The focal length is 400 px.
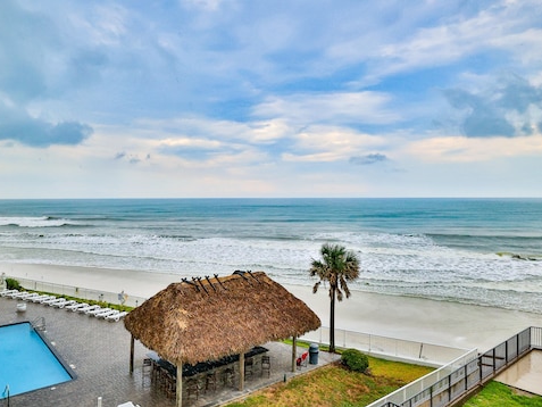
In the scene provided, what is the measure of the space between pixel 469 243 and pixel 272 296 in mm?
50640

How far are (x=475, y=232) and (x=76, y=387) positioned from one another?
235 ft

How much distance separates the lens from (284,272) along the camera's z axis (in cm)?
3738

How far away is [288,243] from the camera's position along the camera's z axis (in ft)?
193

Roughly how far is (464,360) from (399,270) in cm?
2591

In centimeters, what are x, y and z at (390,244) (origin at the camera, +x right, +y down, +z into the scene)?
(1660, 586, 5713)

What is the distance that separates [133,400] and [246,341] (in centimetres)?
390

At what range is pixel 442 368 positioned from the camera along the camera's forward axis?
1252cm

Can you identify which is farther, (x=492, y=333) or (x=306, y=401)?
(x=492, y=333)

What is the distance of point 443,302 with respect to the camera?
28052 mm

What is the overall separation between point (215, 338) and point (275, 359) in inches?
176

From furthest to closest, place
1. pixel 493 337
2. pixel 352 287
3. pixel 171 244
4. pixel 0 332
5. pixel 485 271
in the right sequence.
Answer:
pixel 171 244, pixel 485 271, pixel 352 287, pixel 493 337, pixel 0 332

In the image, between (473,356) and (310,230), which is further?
(310,230)

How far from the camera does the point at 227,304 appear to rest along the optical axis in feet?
44.8

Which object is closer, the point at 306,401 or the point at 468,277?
the point at 306,401

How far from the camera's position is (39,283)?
26489 millimetres

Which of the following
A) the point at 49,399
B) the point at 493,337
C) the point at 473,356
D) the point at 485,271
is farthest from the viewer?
the point at 485,271

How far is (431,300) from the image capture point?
1124 inches

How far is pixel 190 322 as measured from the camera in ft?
40.3

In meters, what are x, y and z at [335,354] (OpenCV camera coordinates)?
(2.73, 6.44, 17.19)

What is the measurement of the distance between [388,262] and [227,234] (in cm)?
3521

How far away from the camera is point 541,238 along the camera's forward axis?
205 feet

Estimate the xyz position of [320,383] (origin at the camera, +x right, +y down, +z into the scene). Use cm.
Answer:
(175, 644, 1432)
